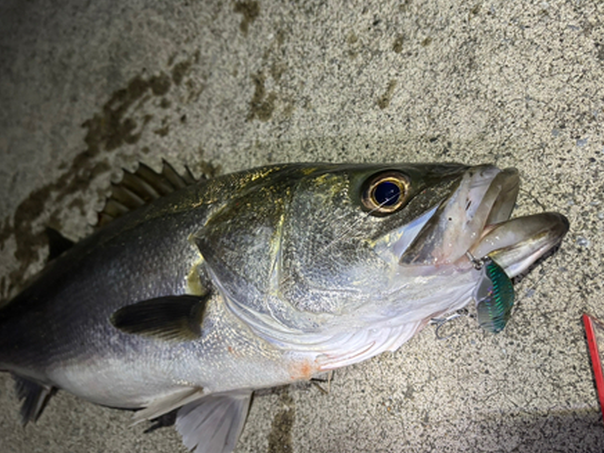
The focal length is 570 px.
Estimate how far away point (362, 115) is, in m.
0.415
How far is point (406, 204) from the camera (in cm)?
28.8
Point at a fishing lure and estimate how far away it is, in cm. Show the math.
Position in the image: (492, 295)
Edges: (488, 256), (498, 331)
Size in pixels = sqrt((498 - 488)^2 + (331 - 256)^2) = 76 px
Physical size ≈ 3.9 cm
Depth = focal length * physical size / size in pixels = 570 * 3.9 / 76 = 29.2 cm
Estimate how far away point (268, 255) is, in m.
0.316
